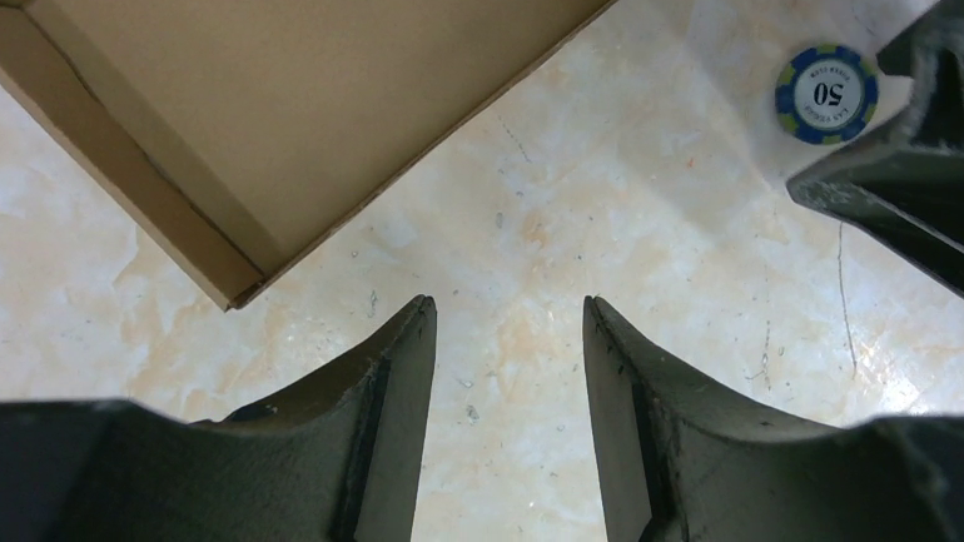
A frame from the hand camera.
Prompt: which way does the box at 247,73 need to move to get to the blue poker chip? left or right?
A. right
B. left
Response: A. right

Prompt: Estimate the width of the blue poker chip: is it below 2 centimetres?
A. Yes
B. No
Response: B. No

